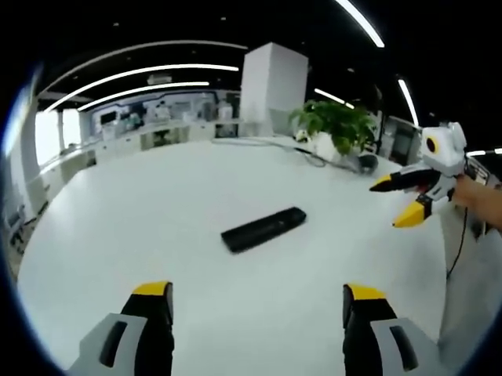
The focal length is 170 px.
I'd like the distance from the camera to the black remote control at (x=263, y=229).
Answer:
253mm
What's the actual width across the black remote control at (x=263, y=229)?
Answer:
38mm
